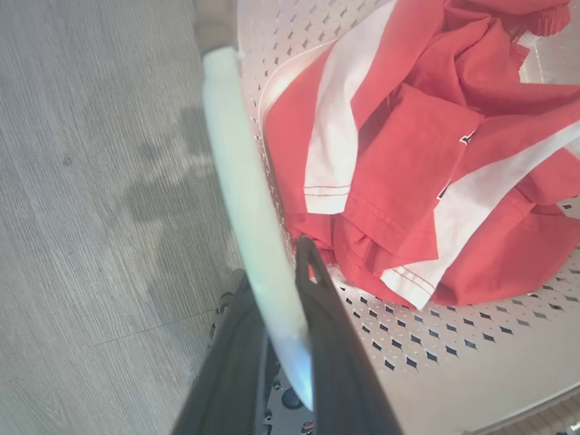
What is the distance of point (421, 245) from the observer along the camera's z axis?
0.18m

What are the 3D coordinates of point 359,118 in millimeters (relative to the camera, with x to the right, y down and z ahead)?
(39, -56, 166)

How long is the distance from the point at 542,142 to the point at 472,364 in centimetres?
12.7

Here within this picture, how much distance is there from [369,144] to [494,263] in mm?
122

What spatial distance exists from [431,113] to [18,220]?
17.65 inches

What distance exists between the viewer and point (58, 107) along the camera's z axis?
33.1 centimetres

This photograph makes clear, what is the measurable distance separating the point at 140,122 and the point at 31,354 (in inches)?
13.20

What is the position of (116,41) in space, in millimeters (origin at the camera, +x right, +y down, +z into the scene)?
(-197, -200, 327)

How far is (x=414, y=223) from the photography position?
17.3 cm

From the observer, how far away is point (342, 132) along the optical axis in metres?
0.17

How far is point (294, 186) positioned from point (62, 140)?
320 mm

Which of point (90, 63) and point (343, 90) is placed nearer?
point (343, 90)

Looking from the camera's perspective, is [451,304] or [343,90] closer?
[343,90]

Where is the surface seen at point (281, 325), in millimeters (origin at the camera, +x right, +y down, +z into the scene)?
(-2, 25, 70)

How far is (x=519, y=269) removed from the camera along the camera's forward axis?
0.20 meters

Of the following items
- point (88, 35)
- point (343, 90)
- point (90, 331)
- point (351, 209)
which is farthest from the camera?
point (90, 331)

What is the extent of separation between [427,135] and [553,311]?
133mm

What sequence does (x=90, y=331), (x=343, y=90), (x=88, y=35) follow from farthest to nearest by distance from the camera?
(x=90, y=331), (x=88, y=35), (x=343, y=90)

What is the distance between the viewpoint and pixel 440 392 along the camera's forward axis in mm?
147

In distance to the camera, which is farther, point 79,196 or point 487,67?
point 79,196

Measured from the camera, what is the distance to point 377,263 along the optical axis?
0.620ft

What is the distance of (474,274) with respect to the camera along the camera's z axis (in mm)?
196

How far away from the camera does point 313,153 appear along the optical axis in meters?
0.17
